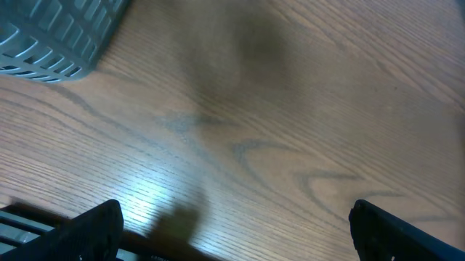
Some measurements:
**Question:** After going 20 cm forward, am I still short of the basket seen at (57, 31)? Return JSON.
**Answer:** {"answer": false}

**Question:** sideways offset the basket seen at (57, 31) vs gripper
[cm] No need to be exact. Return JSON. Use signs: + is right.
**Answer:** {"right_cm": -15}

